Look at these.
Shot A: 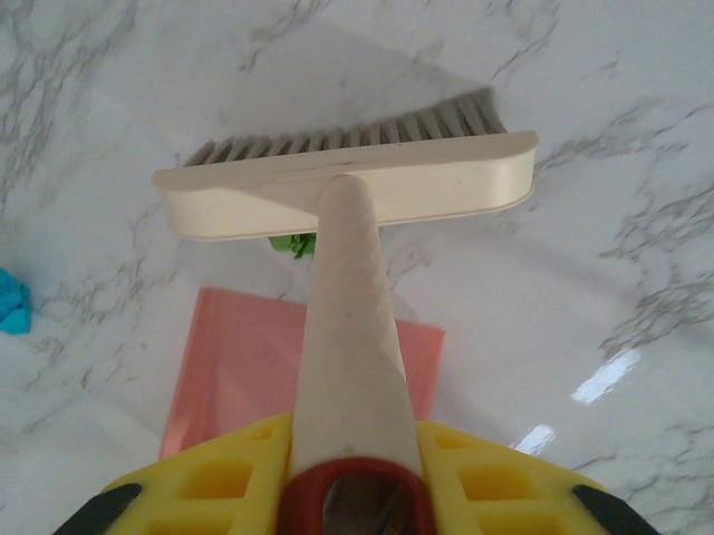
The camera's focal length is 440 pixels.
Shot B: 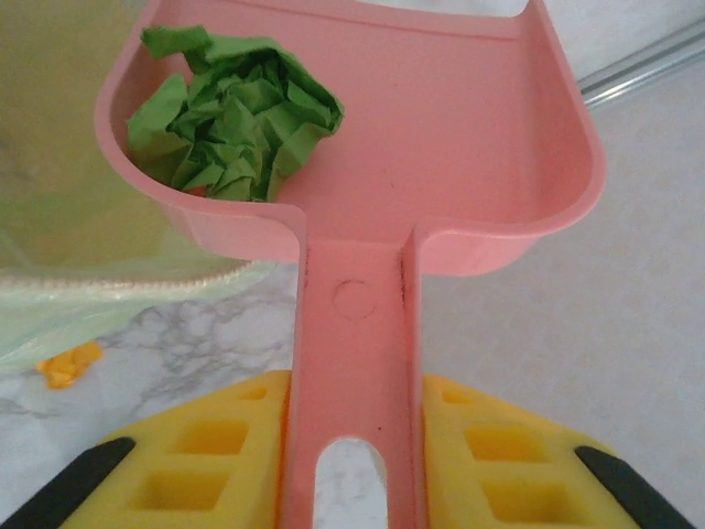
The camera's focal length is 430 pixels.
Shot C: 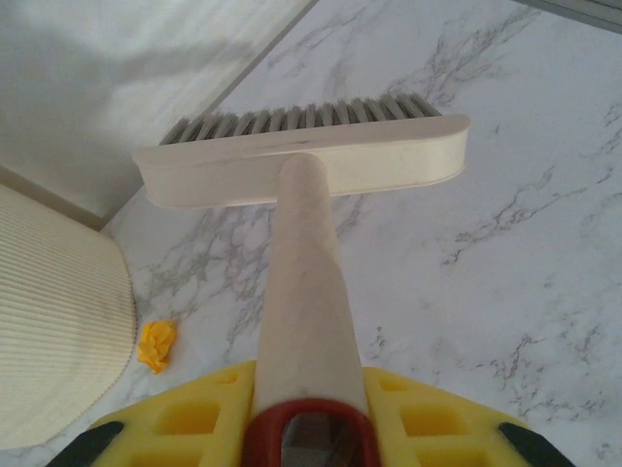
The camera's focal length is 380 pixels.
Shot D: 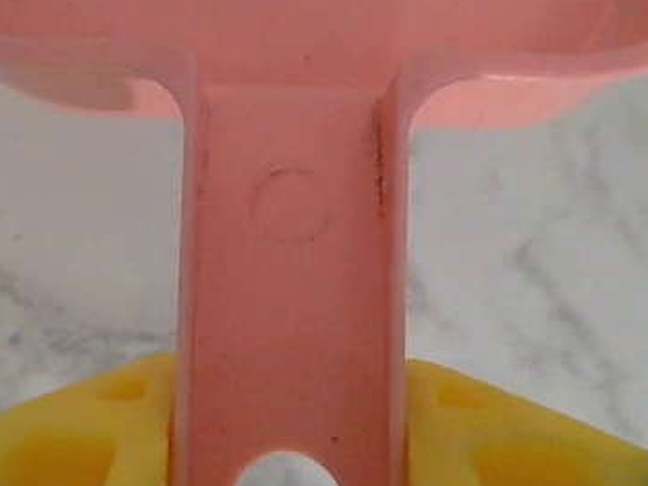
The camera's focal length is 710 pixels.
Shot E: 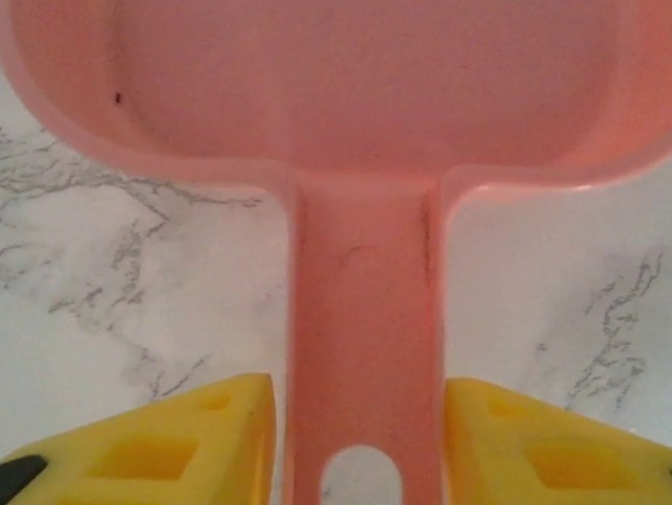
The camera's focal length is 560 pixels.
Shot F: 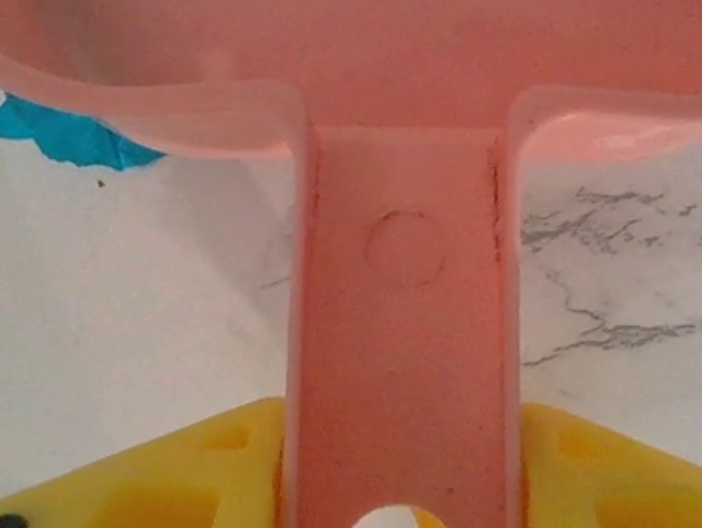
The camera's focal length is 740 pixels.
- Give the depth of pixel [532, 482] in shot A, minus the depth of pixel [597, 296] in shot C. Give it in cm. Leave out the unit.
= -15.2
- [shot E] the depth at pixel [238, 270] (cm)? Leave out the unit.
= 12.7
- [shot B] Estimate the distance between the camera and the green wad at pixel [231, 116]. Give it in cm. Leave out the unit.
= 11.9
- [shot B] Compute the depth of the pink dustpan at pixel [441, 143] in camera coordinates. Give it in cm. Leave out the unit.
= 15.0
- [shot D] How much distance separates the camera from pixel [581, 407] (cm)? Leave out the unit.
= 36.2
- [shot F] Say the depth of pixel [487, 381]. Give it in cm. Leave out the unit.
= 8.4
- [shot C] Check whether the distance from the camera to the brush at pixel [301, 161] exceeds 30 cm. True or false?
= false
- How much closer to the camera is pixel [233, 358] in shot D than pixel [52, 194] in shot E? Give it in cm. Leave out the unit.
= 4.5
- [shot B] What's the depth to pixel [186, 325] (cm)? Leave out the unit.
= 46.9
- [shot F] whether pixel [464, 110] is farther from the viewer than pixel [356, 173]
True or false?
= true
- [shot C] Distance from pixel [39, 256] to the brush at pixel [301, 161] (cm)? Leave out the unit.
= 29.6
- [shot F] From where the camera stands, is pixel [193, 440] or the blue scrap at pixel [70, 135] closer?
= pixel [193, 440]
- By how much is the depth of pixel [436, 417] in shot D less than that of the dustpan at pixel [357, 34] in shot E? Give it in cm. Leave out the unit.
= 5.0
